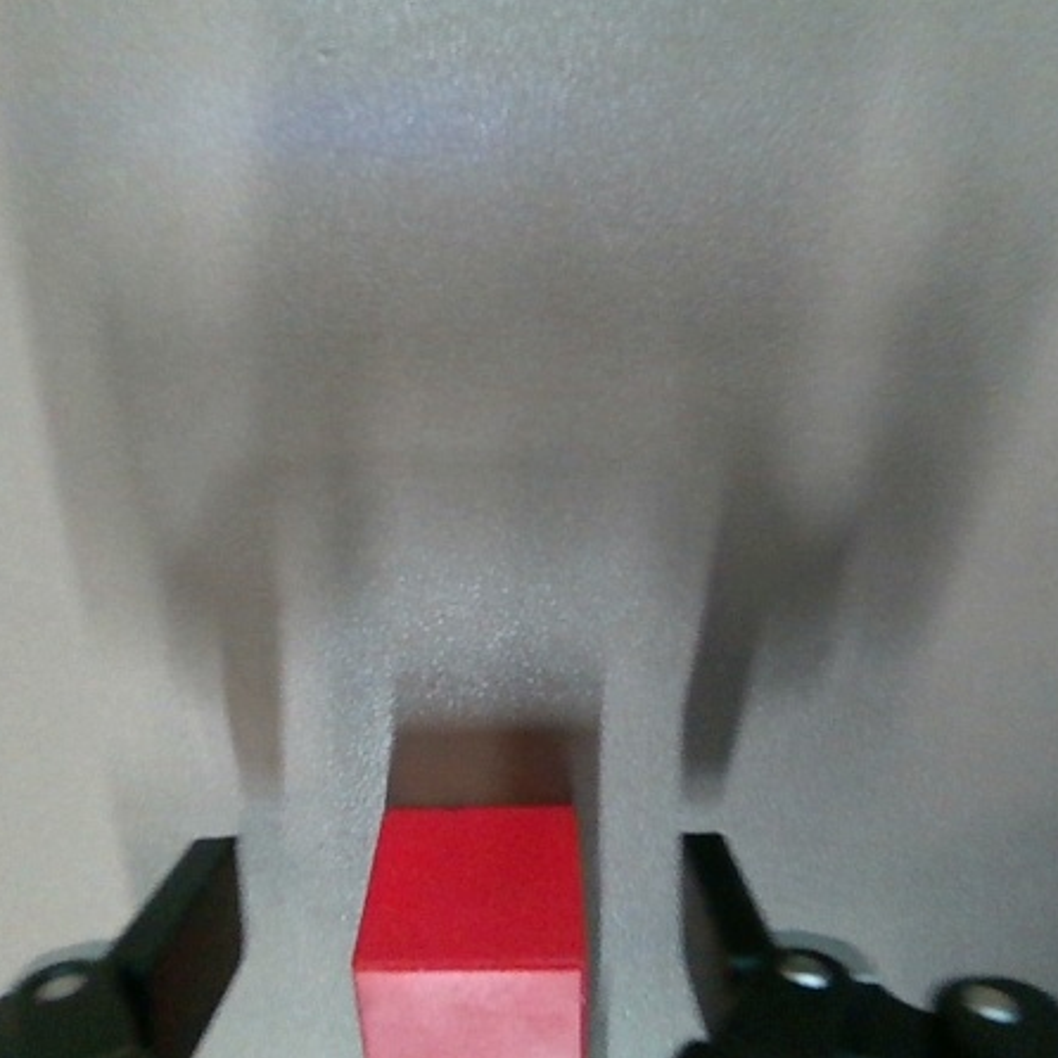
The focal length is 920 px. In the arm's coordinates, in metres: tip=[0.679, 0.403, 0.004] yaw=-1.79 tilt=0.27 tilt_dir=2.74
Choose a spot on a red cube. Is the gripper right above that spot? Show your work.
Red cube: pixel (470, 966)
Going straight down, the gripper lands at: (459, 864)
Offset right in the picture ≈ 0.005 m
Offset up in the picture ≈ 0.007 m, ignoring height (the point only appears below the landing spot because of the viewpoint)
Picture right, in the arm's axes = (cos(yaw), sin(yaw)) = (cos(-1.79), sin(-1.79)) = (-0.217, -0.976)
Picture up, in the arm's axes = (-sin(yaw), cos(yaw)) = (0.976, -0.217)
Move = offset right × picture right + offset up × picture up = 0.005 × (-0.217, -0.976) + 0.007 × (0.976, -0.217) = (0.006, -0.006) m
Goal = tip + move = (0.679, 0.403) + (0.006, -0.006) = (0.685, 0.397) m
Distance to move = √(0.006² + (-0.006)²) = 0.008 m
Lined up (within 0.02 m)? 0.008 < 0.02, so yes
